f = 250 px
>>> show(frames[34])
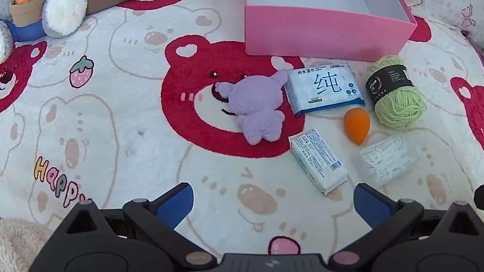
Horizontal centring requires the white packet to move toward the left.
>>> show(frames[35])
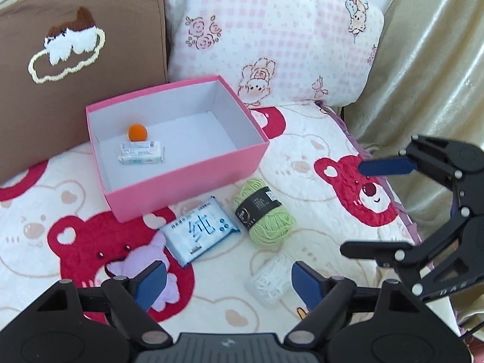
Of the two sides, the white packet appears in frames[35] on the left.
